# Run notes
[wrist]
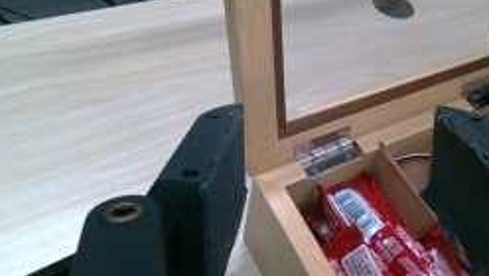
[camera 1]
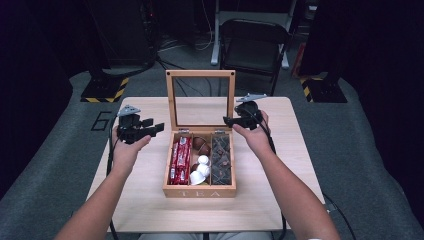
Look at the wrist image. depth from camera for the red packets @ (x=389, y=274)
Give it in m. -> 0.208 m.
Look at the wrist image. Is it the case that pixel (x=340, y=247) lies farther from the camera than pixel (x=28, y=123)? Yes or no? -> No.
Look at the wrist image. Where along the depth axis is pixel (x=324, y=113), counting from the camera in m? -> 0.238 m.
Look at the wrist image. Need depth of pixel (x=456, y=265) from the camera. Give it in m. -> 0.206 m.
